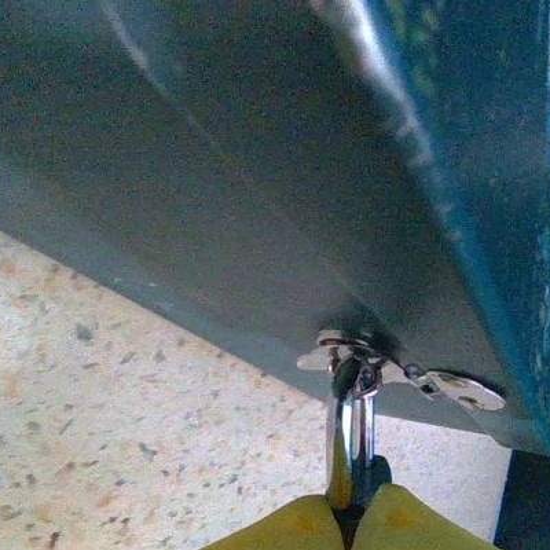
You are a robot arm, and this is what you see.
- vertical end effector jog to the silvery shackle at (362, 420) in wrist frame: 0.019 m up.
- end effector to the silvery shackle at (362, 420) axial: 0.005 m.
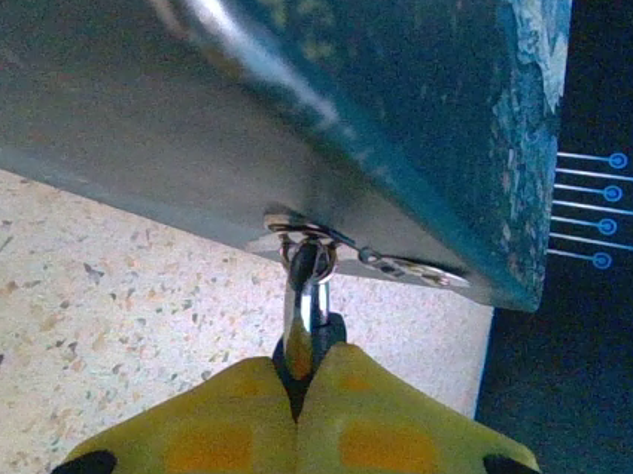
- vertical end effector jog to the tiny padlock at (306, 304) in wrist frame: 0.016 m up.
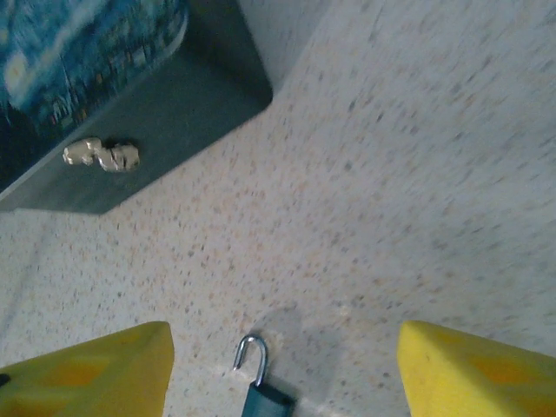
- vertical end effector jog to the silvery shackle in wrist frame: 0.080 m down.
